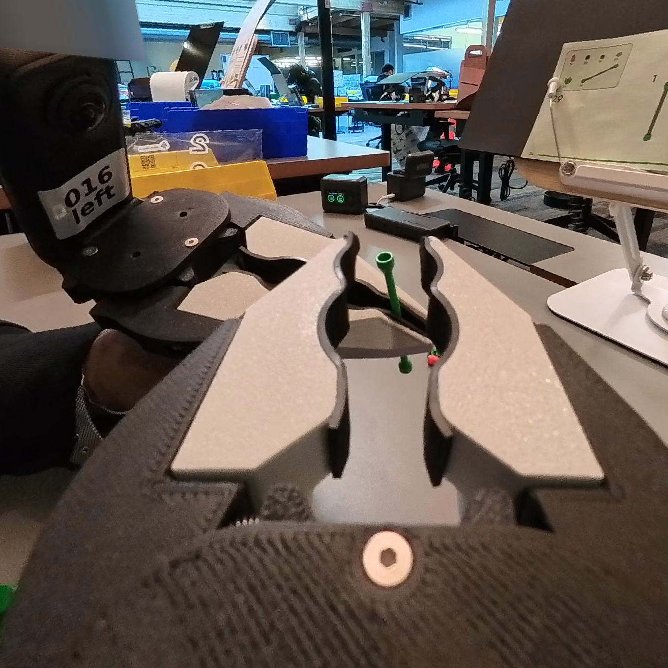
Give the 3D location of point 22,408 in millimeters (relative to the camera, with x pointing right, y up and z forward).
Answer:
(-150, -32, 233)

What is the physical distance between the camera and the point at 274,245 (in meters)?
0.188

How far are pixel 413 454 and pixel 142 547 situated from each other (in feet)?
0.685

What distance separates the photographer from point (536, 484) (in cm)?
6.3

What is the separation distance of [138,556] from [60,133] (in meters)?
0.151

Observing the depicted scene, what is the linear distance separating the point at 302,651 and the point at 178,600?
15mm

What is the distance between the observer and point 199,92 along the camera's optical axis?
1.148 m

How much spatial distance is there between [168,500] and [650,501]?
0.070 meters

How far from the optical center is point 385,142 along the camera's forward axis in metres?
3.269

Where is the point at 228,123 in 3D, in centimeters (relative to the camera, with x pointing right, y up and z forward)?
(-20.6, 43.0, 80.6)

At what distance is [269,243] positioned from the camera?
0.189 meters

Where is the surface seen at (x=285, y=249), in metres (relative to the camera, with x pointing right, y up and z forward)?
(-0.020, 0.041, 0.186)

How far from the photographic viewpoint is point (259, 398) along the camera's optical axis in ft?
0.263

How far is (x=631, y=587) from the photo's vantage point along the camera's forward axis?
0.157ft

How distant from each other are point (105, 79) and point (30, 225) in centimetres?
7.1

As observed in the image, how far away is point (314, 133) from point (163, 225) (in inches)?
187.22

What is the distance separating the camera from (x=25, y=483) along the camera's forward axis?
0.269 metres

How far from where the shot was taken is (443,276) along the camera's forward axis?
4.15 inches
